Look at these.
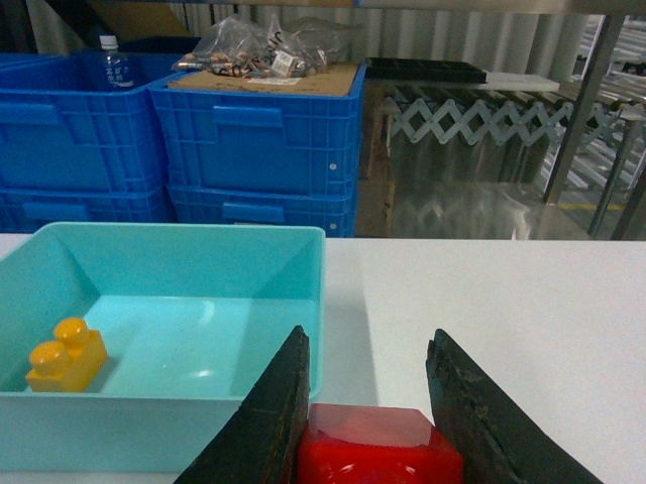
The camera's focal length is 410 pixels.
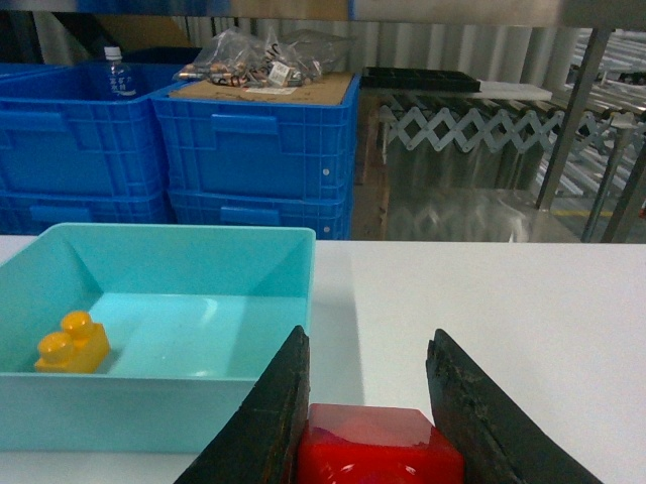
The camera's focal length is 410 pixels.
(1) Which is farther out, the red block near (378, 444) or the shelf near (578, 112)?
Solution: shelf
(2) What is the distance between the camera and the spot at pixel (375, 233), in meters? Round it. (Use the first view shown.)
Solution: 1.14
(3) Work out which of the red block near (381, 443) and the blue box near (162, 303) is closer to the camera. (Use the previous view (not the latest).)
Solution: red block
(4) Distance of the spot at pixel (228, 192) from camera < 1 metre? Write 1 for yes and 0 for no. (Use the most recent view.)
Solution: 1
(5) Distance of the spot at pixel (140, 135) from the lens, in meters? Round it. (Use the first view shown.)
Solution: 0.61
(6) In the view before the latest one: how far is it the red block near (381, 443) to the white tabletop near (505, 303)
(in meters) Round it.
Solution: 0.49
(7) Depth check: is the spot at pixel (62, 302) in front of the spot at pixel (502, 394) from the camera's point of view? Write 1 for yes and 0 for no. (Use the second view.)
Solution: 0
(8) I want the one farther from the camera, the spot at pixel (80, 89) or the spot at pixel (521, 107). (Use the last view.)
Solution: spot at pixel (521, 107)
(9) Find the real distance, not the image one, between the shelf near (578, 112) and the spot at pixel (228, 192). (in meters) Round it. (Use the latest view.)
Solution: 1.14
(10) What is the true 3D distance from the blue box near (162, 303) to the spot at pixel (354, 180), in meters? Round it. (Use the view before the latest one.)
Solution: 0.41
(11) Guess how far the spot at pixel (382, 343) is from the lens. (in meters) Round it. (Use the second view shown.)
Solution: 0.46
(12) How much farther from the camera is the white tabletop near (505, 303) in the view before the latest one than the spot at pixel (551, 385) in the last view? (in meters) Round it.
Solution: 0.09
